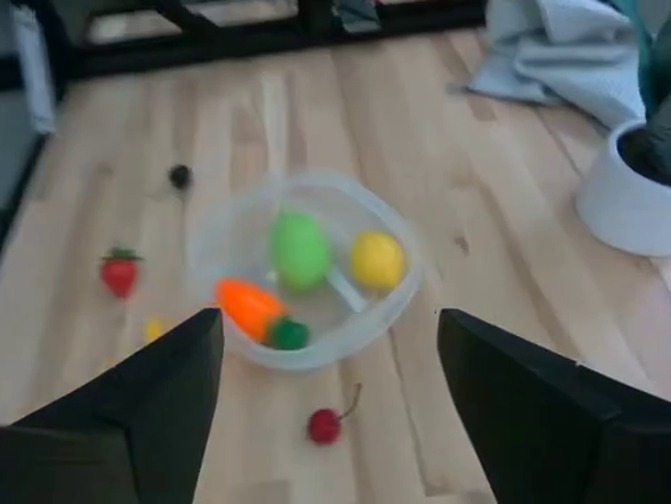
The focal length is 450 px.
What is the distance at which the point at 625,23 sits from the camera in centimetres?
53.9

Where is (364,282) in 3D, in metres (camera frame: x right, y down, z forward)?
(0.023, 0.024, 0.375)

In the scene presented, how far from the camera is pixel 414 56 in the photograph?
617mm

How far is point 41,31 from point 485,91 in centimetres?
56.4

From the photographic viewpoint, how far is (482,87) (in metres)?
0.562

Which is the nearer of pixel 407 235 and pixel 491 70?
pixel 407 235

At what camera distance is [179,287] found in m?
0.402

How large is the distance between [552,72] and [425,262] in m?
0.307

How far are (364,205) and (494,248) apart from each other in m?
0.126

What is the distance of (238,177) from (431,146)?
0.703 feet

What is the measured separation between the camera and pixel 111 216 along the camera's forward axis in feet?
1.502

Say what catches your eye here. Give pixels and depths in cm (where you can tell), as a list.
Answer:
- yellow lemon (375,259): 36.5 cm
- orange carrot (248,304): 34.2 cm
- round clear tupperware (305,266)

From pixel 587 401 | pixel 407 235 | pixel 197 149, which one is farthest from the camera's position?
pixel 197 149

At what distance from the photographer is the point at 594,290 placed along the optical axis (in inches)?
15.42

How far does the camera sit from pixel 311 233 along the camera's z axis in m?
0.373

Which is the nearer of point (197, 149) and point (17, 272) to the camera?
point (17, 272)

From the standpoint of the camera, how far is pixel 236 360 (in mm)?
359

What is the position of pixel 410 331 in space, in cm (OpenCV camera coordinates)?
(5.9, 6.4, 37.2)
